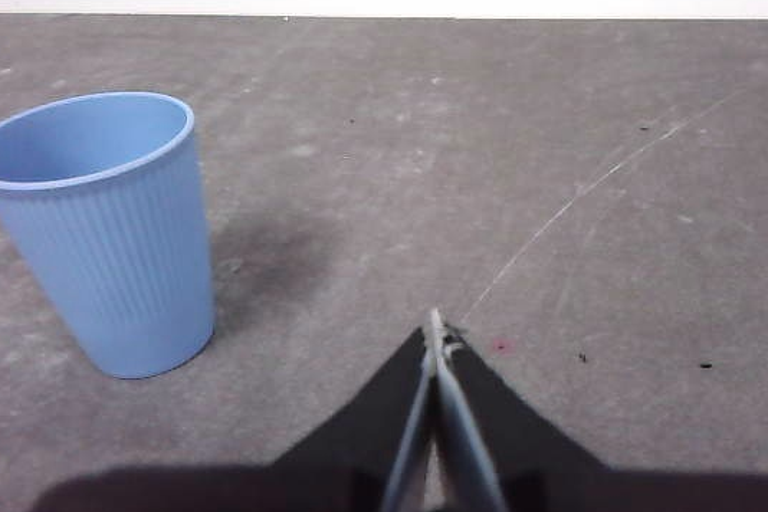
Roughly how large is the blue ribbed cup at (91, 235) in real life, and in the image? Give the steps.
Real span ≈ 12.2 cm
Edge pixels: (75, 98), (108, 373)
Span in the image = √((108 − 75)² + (373 − 98)²) = 277 px
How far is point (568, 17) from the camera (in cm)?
71.6
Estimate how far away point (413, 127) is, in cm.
50.1
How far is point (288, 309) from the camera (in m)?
0.324
